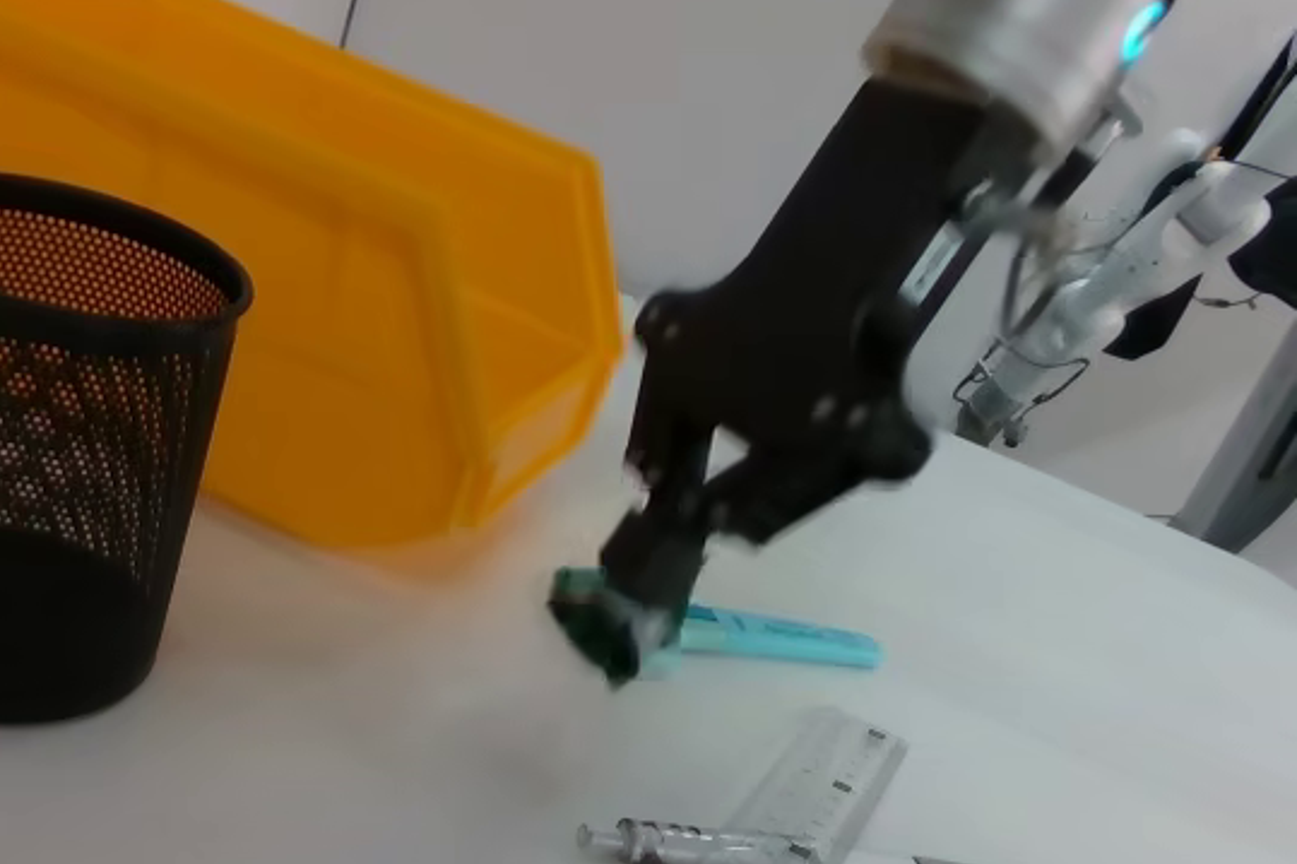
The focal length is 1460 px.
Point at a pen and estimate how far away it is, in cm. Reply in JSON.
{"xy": [658, 850], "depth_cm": 35.9}
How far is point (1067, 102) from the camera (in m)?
0.33
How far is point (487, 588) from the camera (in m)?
0.47
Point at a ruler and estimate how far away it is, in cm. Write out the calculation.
Position in the image: (819, 797)
Opposite edges: (746, 800), (842, 859)
Size in pixels = √((842 - 746)² + (859 - 800)²) = 113 px
True size ≈ 3.0 cm
Depth = focal length × true size / size in pixels = 1460 × 3.0 / 113 = 38.8 cm
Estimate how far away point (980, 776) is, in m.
0.46
